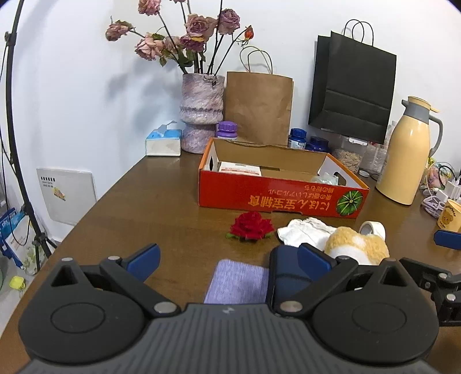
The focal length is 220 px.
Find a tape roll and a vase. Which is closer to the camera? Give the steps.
Tape roll: at (372, 230), depth ≈ 27.7 cm
Vase: at (202, 112), depth ≈ 56.0 cm
Compare the depths: 27.7 < 56.0
Closer: tape roll
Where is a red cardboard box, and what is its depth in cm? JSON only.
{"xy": [277, 198], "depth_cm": 36.1}
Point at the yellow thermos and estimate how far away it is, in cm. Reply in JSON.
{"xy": [406, 155], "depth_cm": 43.1}
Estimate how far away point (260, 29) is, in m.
0.538
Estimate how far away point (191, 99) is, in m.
0.544
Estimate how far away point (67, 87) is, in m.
0.615
